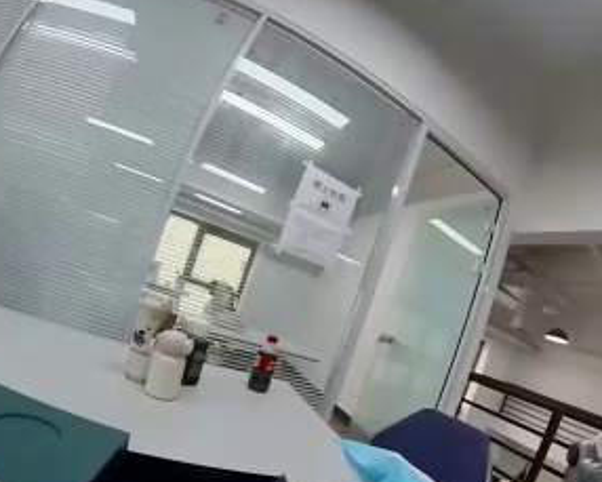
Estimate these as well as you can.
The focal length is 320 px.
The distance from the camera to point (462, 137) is 214cm.
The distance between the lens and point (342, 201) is 174cm.
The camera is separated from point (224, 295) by 148cm.
